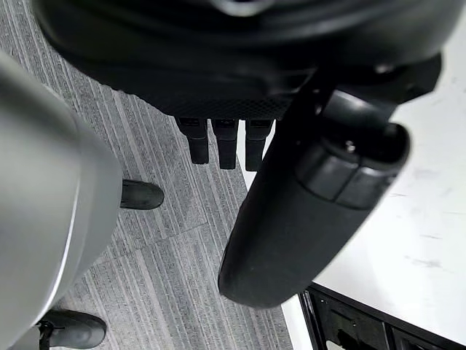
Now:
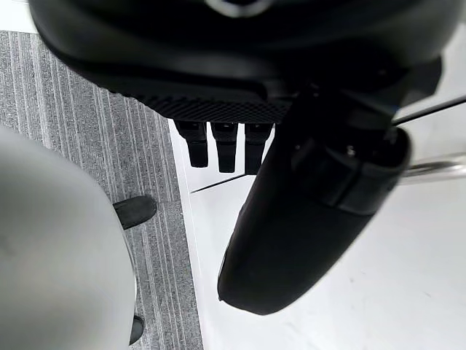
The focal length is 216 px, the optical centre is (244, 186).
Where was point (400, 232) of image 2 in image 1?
out of view
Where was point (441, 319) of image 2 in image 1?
out of view
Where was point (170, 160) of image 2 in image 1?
hidden
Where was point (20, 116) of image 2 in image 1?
hidden
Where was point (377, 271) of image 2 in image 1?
out of view
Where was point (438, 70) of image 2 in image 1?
on the gripper
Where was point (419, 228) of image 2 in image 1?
out of view
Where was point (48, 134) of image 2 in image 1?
hidden
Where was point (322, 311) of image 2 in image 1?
[442, 117]
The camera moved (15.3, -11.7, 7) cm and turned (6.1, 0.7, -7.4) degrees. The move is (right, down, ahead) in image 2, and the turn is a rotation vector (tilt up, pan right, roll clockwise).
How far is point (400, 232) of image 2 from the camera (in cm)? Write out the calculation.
Same point in image 1: out of view, so can't triangulate
Estimated depth ≈ 10.9 cm
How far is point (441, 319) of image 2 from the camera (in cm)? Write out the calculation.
Same point in image 1: out of view, so can't triangulate
Estimated depth ≈ 9.8 cm
